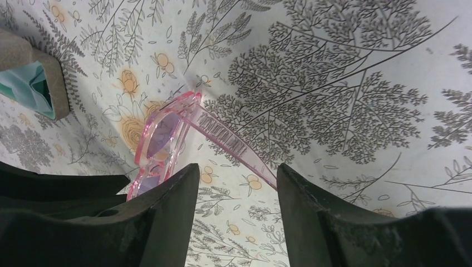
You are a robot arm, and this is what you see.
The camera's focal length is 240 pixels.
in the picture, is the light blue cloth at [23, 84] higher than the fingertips yes
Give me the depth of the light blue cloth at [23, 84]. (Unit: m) 0.230 m
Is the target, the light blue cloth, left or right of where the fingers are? left
